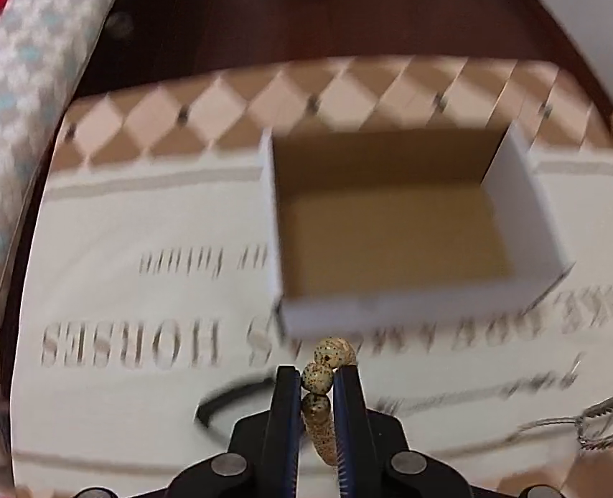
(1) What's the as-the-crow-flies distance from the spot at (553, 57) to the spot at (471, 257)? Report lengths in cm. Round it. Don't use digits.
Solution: one hundred twenty-five centimetres
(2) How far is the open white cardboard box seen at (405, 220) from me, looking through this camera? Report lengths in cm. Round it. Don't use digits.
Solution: thirty-three centimetres
